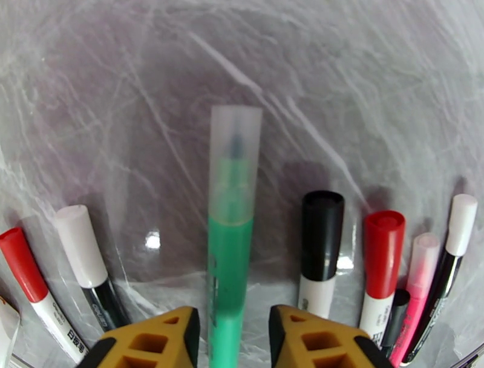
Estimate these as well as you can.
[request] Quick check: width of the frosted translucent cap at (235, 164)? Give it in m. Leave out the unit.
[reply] 0.015
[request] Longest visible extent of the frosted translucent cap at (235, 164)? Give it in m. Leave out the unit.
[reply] 0.036
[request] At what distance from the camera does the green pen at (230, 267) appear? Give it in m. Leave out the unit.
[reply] 0.083
